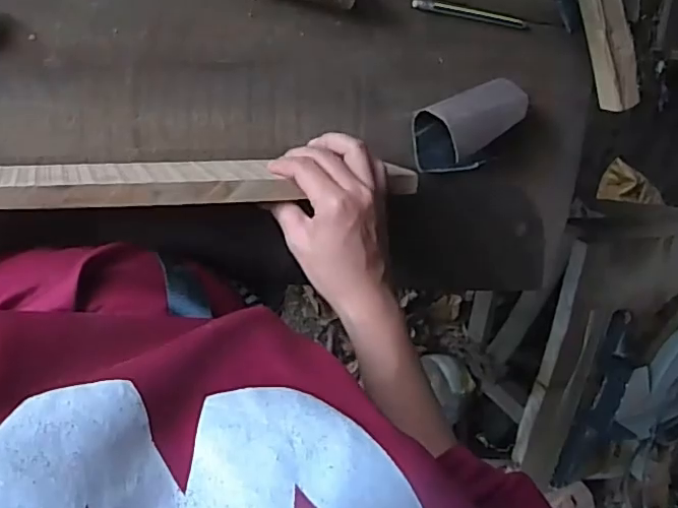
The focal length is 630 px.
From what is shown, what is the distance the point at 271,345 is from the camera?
32.1 cm

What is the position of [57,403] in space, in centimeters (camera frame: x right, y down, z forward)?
(-10.1, 6.0, 21.4)

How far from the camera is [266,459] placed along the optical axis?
0.758 ft

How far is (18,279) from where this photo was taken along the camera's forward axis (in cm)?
35.3

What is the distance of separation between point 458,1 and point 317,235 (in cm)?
26.9

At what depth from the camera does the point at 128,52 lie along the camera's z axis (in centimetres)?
42.9

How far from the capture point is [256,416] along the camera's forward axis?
0.820ft

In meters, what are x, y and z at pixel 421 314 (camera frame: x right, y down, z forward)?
(0.222, 0.161, 1.652)

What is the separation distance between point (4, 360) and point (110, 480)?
0.08 metres

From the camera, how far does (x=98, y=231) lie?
1.537 ft

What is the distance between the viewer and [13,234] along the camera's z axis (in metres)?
0.41

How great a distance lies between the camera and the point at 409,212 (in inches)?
23.53

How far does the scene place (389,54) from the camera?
0.53 m

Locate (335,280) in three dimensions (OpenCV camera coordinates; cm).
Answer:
(-0.2, 1.8, 42.5)
